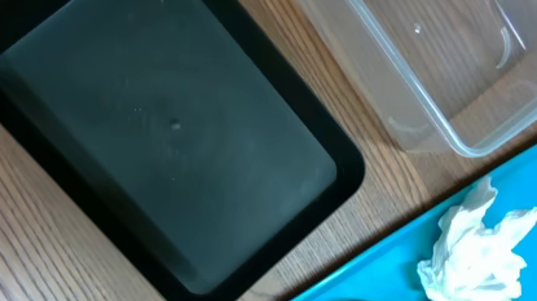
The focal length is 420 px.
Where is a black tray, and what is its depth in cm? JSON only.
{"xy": [141, 88], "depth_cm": 34.0}
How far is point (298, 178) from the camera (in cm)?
36.2
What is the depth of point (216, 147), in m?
0.350
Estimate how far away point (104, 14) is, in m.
0.334
